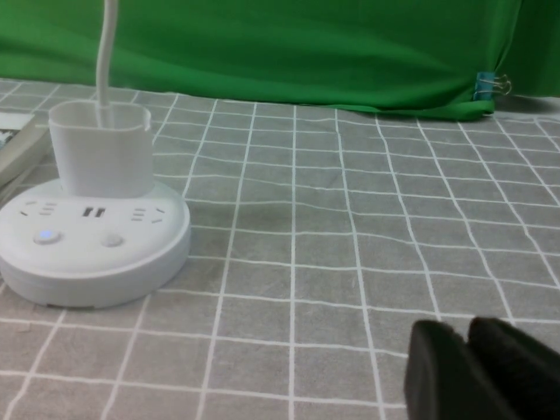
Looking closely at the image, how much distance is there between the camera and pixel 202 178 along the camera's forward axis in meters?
0.490

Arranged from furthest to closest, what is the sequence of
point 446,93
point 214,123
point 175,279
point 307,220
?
point 446,93
point 214,123
point 307,220
point 175,279

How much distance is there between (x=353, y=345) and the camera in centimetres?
33.2

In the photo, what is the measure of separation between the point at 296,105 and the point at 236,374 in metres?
0.437

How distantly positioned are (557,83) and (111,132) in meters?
0.604

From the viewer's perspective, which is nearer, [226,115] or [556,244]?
[556,244]

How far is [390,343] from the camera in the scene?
1.104 ft

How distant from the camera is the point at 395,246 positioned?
16.83 inches

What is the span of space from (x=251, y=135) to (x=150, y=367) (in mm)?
333

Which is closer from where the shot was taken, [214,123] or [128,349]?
[128,349]

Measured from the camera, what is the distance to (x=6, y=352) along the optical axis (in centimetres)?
29.9

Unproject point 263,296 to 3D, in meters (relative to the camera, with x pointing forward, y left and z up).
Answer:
(0.362, 0.011, -0.060)

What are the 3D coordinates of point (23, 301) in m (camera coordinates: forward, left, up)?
(0.335, 0.166, -0.059)

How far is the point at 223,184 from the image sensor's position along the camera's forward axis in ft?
1.584

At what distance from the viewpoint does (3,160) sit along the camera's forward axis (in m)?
0.423

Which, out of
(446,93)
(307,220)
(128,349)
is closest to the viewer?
(128,349)

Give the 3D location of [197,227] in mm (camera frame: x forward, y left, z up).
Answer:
(422, 66, -14)

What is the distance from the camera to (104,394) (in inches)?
11.09

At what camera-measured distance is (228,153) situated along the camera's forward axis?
0.538 meters

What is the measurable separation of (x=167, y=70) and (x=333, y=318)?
1.473ft

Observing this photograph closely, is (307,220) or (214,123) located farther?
(214,123)

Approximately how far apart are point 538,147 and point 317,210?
0.319 m

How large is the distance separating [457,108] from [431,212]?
0.251 m
